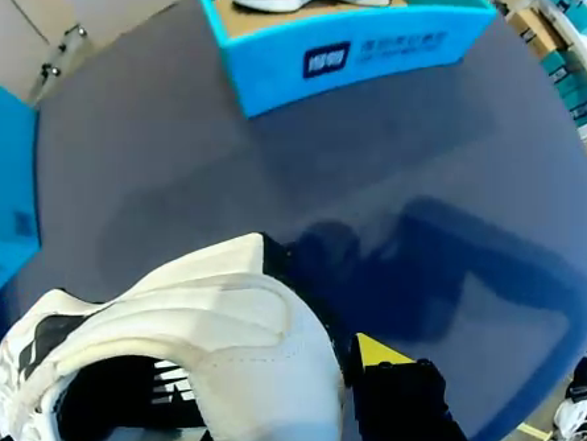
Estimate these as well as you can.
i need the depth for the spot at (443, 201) 32.6 cm.
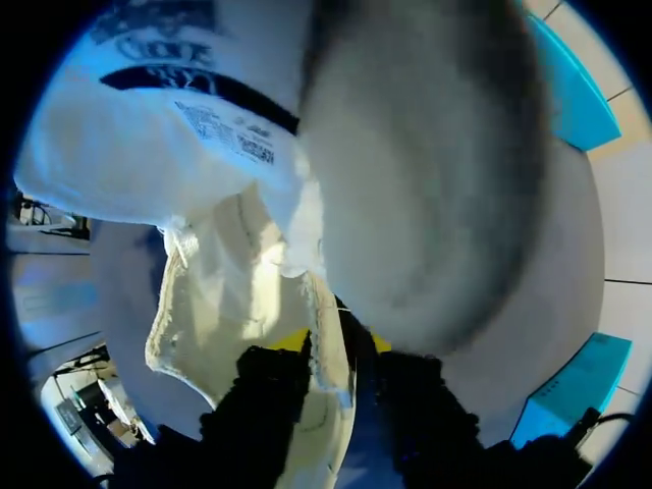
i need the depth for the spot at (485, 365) 16.7 cm.
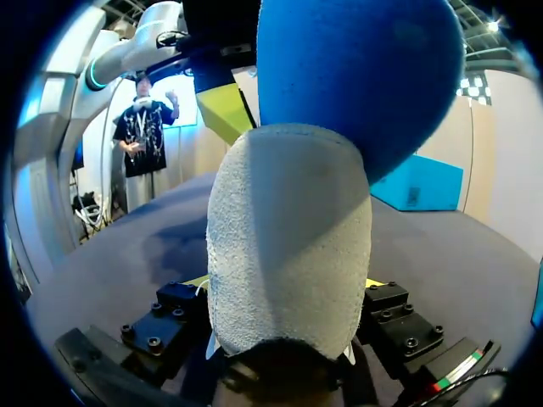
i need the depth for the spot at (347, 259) 5.5 cm.
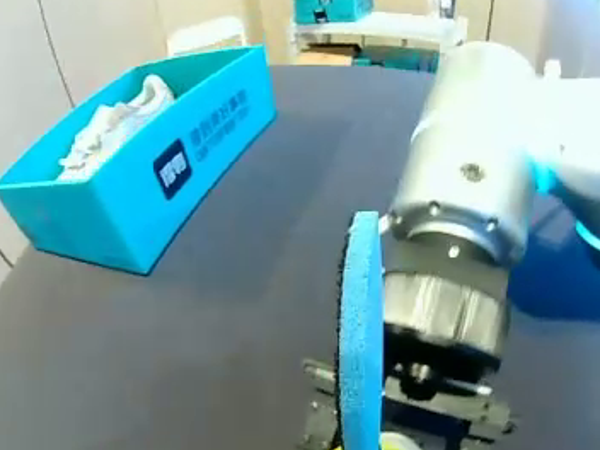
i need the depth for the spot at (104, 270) 41.3 cm.
